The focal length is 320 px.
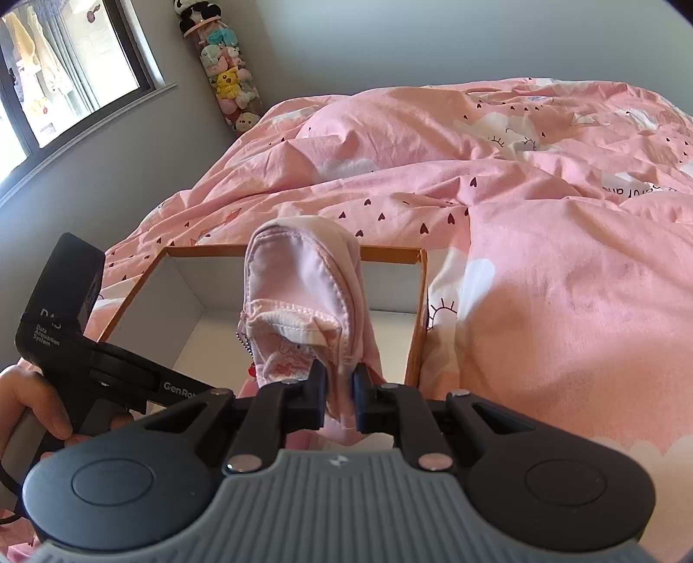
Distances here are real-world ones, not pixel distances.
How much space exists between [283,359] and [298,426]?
1.91 inches

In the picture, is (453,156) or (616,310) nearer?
(616,310)

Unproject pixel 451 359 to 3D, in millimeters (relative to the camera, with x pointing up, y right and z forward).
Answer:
(-48, 80, 241)

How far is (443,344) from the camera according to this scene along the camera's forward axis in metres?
0.255

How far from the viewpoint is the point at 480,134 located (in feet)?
1.466

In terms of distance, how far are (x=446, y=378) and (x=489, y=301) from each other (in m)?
0.070

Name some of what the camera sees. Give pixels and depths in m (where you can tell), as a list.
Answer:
- window (66, 64)
- pink zip pouch (302, 303): 0.123 m
- pink heart-print duvet (542, 216)

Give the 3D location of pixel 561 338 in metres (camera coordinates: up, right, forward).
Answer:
(-0.027, 0.141, 0.180)

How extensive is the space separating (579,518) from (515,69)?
71.55 inches

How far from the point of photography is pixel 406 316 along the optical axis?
0.315m

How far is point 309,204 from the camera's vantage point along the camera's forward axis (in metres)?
0.483

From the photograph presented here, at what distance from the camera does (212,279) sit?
332 millimetres

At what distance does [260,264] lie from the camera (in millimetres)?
123

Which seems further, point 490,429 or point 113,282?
point 113,282

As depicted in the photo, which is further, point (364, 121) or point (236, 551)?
point (364, 121)

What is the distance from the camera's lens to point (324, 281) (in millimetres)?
116

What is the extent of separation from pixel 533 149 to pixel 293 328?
51.9 centimetres

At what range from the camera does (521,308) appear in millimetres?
212
